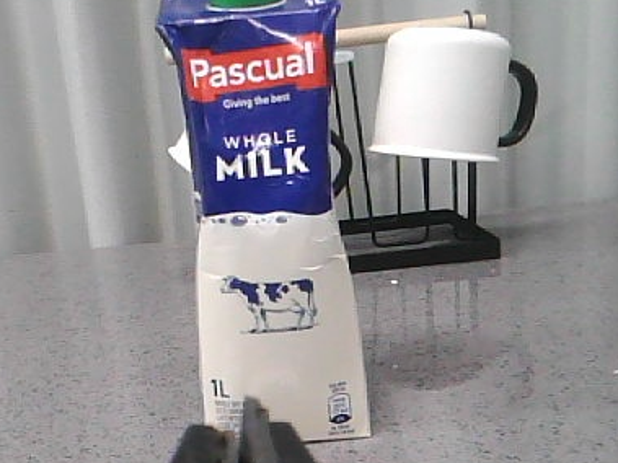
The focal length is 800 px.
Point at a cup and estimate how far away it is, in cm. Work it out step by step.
Position in the image: (442, 82)
Edges: (450, 158), (463, 30)
Span in the image = √((463 - 450)² + (158 - 30)²) = 129 px
Physical span ≈ 8.6 cm
Distance from the camera = focal length · physical span / span in the image = 800 · 8.6 / 129 = 53.3 cm
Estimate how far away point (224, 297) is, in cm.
33.4
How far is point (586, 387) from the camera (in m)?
0.391
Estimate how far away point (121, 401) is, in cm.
42.9
